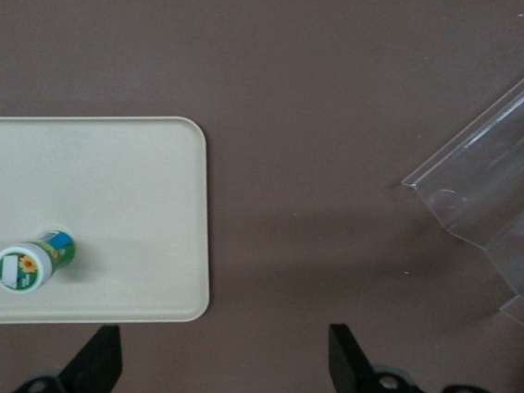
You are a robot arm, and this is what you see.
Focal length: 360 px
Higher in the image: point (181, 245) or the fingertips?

point (181, 245)

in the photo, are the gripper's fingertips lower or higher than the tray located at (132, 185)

lower

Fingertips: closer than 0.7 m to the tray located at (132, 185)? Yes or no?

yes

